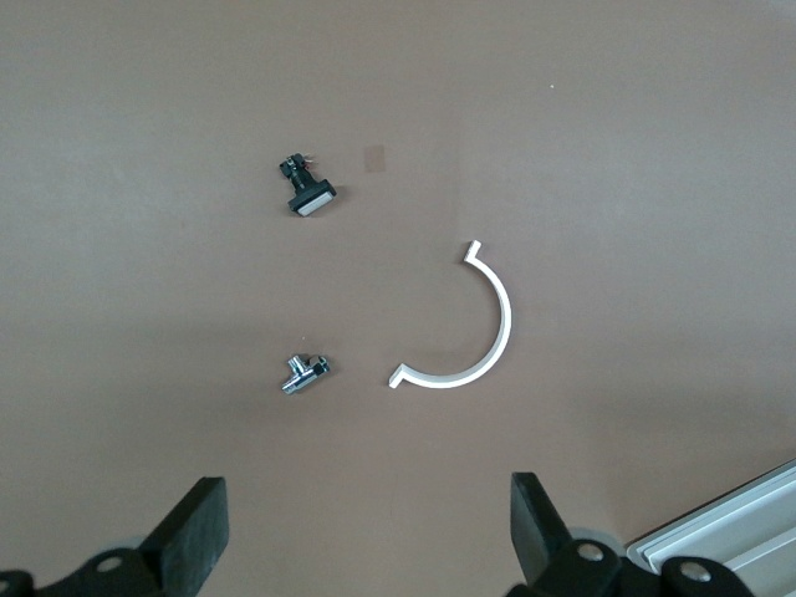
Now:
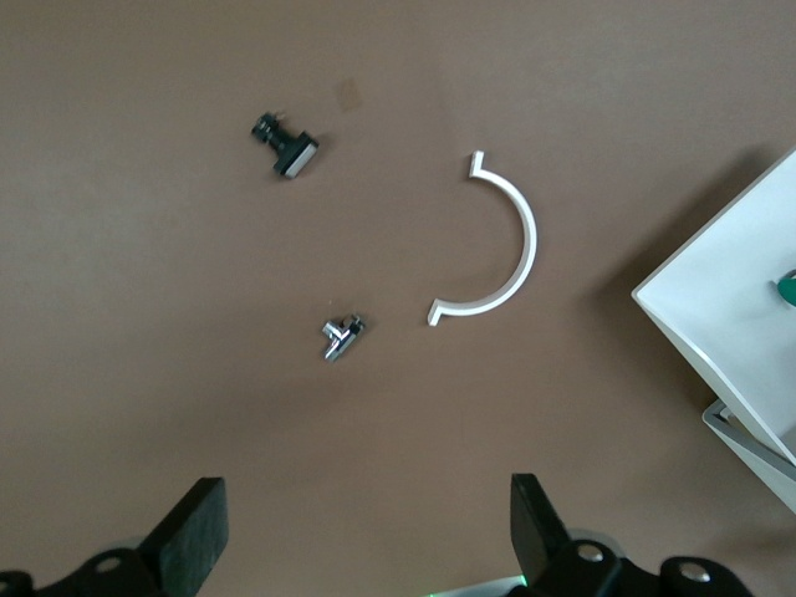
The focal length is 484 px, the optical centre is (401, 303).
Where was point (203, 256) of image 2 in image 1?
[199, 262]
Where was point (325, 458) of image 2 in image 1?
[253, 486]
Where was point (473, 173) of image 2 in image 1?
[467, 259]
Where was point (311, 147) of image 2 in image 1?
[328, 194]
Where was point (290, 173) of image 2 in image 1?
[302, 212]
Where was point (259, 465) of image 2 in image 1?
[187, 475]
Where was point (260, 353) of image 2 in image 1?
[223, 367]
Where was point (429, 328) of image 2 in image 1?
[388, 389]
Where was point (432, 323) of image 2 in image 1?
[391, 385]
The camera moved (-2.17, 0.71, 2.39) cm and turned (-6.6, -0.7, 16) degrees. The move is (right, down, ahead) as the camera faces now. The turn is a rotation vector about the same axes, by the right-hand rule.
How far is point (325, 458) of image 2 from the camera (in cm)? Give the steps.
In image 1: (253, 486)
Lens distortion: small
Corrected for the turn = (253, 486) rotated by (6.6, 0.7, -16) degrees = (311, 456)
Parallax in x = 311 - 325 = -14 px
Pixels from centre = 311 - 401 = -90 px
Depth = (focal length * move right - pixels from centre * move ahead) / parallax = (484 * (-2.17) - (-90) * 2.39) / (-14) = (-1050.28 - (-215.1)) / (-14) = -835.18 / (-14) = 59.7 cm
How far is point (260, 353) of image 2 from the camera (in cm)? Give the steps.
In image 1: (223, 367)
Lens distortion: small
Corrected for the turn = (223, 367) rotated by (6.6, 0.7, -16) degrees = (248, 356)
Parallax in x = 248 - 260 = -12 px
Pixels from centre = 248 - 401 = -153 px
Depth = (focal length * move right - pixels from centre * move ahead) / parallax = (484 * (-2.17) - (-153) * 2.39) / (-12) = (-1050.28 - (-365.67)) / (-12) = -684.61 / (-12) = 57.1 cm
